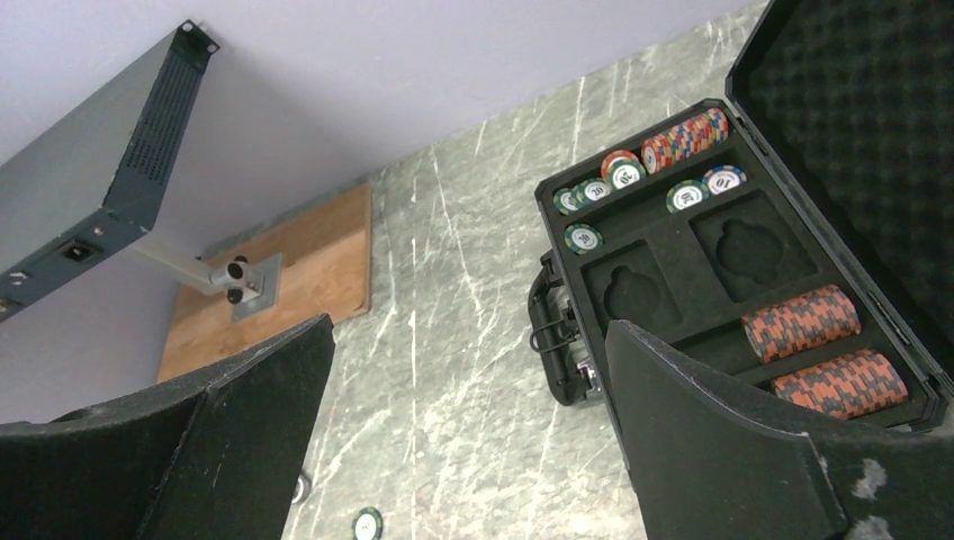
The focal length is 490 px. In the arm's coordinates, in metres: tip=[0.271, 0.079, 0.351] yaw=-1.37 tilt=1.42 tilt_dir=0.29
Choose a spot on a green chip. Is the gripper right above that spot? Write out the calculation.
Green chip: at (686, 194)
Where the gripper would land: (679, 469)
Gap right in the image ≈ 0.058 m
Gap up in the image ≈ 0.240 m
Image right, in the arm's axes = (cos(yaw), sin(yaw)) = (cos(-1.37), sin(-1.37)) = (0.199, -0.980)
Image up, in the arm's axes = (-sin(yaw), cos(yaw)) = (0.980, 0.199)
Move = gap right * image right + gap up * image up = 0.058 * (0.199, -0.980) + 0.240 * (0.980, 0.199) = (0.247, -0.009) m
New position = tip + move = (0.271, 0.079) + (0.247, -0.009) = (0.518, 0.070) m
Length of the move = sqrt(0.247^2 + (-0.009)^2) = 0.247 m
Lined up (within 0.02 m)? 0.247 >= 0.02, so no
